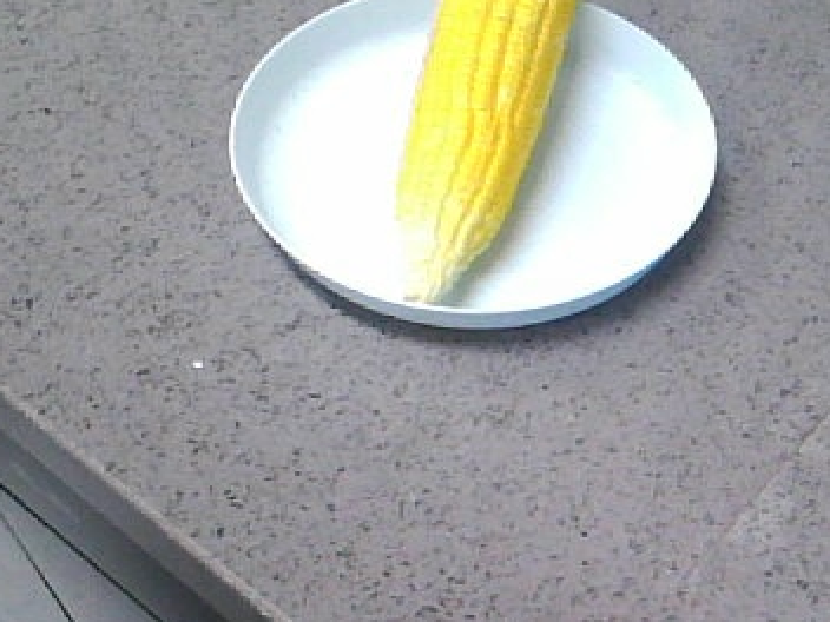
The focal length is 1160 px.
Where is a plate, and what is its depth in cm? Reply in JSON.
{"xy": [618, 180], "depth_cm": 45.3}
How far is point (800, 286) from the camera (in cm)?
43.3
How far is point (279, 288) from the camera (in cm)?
42.0
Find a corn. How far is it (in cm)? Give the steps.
Location: (508, 3)
Edge pixels: (417, 92), (541, 124)
Size in pixels = √((541 - 417)² + (124 - 92)²) = 128 px
True size ≈ 4.6 cm
Depth = focal length × true size / size in pixels = 1160 × 4.6 / 128 = 41.7 cm
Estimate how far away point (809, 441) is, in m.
0.394
